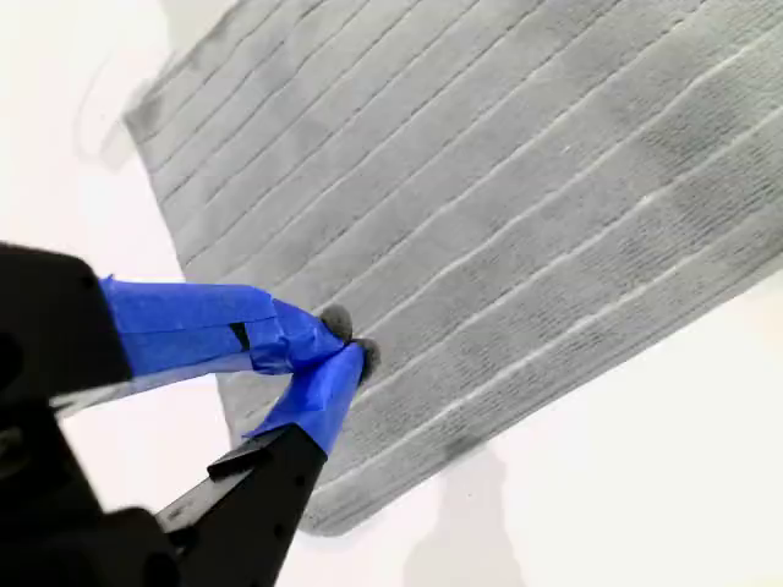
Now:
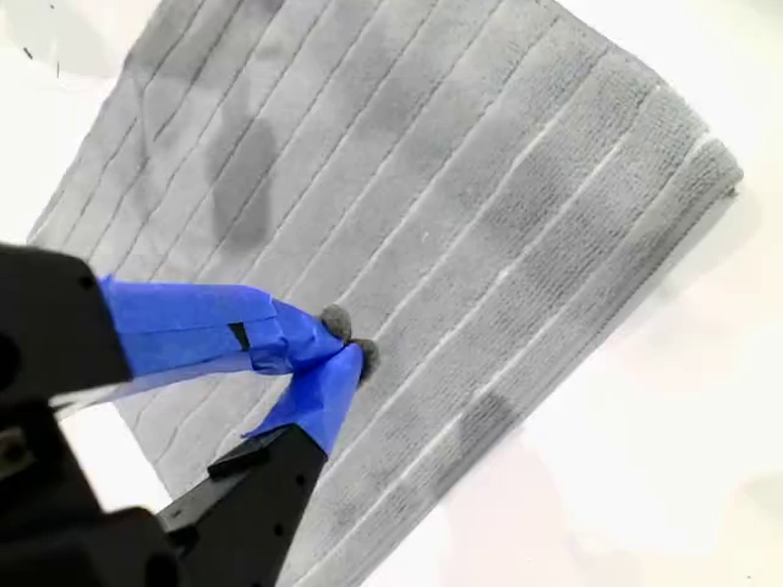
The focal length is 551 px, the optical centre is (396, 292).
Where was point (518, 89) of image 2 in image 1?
[714, 10]
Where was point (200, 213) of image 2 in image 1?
[328, 93]
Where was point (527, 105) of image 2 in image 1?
[722, 27]
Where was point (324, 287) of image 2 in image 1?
[439, 185]
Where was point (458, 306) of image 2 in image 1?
[585, 226]
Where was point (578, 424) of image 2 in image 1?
[692, 376]
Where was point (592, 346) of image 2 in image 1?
[734, 293]
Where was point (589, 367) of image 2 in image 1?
[723, 316]
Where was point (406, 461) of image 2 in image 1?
[481, 379]
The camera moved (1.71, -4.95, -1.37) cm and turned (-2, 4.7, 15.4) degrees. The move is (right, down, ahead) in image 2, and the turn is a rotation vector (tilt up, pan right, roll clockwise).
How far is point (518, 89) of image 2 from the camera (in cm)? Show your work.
In image 1: (714, 10)
Lens distortion: small
Without the rotation = (714, 10) rotated by (2, -4.7, -15.4) degrees = (577, -71)
Disparity in y = -71 − 89 = -160 px
Pixels from centre = -71 − 292 = -363 px
Depth = (focal length × move down − pixels from centre × move ahead) ÷ disparity = (551 × (-4.95) − (-363) × (-1.37)) ÷ (-160) = (-2727.45 − 497.31) ÷ (-160) = -3224.76 ÷ (-160) = 20.2 cm
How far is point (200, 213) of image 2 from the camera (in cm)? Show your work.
In image 1: (328, 93)
Lens distortion: small
Without the rotation = (328, 93) rotated by (2, -4.7, -15.4) degrees = (226, 100)
Disparity in y = 100 − 213 = -113 px
Pixels from centre = 100 − 292 = -192 px
Depth = (focal length × move down − pixels from centre × move ahead) ÷ disparity = (551 × (-4.95) − (-192) × (-1.37)) ÷ (-113) = (-2727.45 − 263.04) ÷ (-113) = -2990.49 ÷ (-113) = 26.5 cm
